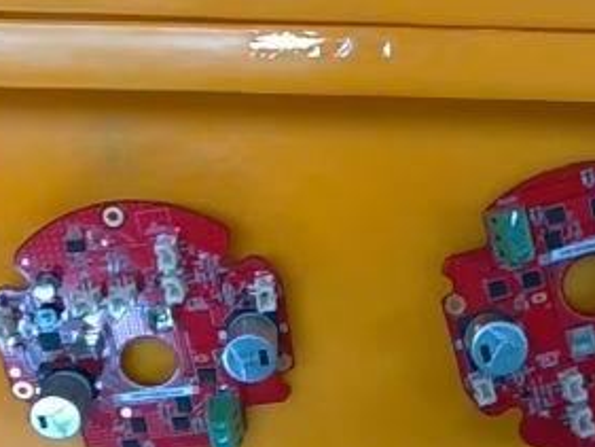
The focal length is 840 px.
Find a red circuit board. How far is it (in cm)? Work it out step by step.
Location: (102, 282)
Opposite edges: (0, 353), (284, 306)
Span in the image = √((284 - 0)² + (353 - 306)²) = 288 px
Real span ≈ 9.1 cm
Distance from the camera = focal length · real span / span in the image = 840 · 9.1 / 288 = 26.5 cm
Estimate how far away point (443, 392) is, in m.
0.27
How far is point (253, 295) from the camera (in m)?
0.25
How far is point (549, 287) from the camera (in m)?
0.25
